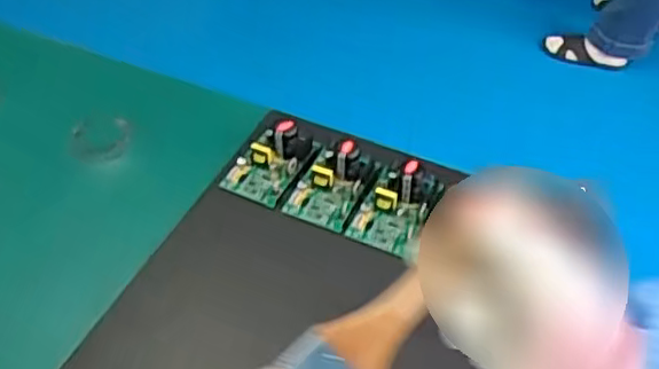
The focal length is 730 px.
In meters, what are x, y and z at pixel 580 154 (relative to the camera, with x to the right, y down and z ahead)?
(0.748, -0.091, 2.160)

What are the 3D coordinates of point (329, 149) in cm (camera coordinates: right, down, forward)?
(0.0, -3.8, 78.8)

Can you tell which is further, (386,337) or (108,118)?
(108,118)

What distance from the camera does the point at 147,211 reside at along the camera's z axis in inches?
32.45

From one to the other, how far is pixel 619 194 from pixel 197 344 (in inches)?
68.87

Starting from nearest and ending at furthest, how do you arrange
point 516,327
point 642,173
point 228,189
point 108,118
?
point 516,327 → point 228,189 → point 108,118 → point 642,173

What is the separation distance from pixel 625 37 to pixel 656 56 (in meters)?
0.095

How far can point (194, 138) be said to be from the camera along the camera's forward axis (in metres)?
0.883

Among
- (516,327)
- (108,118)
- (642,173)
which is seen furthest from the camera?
(642,173)

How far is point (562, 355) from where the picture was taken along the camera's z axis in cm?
34.0

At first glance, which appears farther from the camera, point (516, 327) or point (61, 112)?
point (61, 112)

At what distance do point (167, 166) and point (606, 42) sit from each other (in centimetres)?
135.8

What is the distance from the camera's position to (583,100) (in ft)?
6.685

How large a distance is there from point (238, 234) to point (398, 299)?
0.416 metres

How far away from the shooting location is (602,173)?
7.045ft

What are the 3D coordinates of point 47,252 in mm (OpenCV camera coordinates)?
(-295, 71, 759)

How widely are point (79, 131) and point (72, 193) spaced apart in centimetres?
8.6

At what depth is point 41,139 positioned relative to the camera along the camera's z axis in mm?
815

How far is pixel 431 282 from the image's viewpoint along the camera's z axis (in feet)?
1.190

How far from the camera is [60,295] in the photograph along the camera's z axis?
75.2 cm

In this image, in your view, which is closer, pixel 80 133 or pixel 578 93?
pixel 80 133

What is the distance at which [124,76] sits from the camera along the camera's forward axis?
0.913m

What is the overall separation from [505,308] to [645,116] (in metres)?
1.776
